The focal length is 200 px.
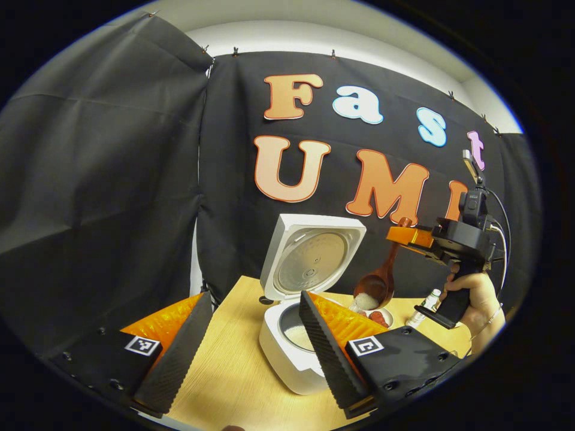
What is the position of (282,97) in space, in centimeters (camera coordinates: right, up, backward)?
(0.5, 63.0, -74.4)

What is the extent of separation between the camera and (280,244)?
1.108ft

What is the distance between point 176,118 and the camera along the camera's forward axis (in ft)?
2.04

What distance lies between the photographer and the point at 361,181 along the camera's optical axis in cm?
75.5

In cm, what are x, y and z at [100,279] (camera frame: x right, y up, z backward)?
(-58.4, -24.2, -35.8)

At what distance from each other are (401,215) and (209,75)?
4.193ft

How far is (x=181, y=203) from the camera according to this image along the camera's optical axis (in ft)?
2.51

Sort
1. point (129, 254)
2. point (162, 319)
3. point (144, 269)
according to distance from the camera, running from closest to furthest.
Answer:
point (162, 319)
point (129, 254)
point (144, 269)

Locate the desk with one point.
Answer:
[230, 382]

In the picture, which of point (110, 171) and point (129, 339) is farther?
point (110, 171)

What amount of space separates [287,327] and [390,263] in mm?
310

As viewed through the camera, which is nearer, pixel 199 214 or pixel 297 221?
pixel 297 221

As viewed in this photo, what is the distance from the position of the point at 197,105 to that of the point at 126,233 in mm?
751

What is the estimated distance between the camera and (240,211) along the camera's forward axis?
92.5 cm

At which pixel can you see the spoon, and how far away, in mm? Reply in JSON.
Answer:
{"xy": [377, 281], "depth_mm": 310}

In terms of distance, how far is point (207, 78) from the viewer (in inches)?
28.67

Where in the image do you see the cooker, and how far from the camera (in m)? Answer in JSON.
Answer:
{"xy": [290, 354], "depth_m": 0.271}

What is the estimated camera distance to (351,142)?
741 mm

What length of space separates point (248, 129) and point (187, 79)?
1.456 ft

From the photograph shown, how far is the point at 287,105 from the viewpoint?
750 millimetres
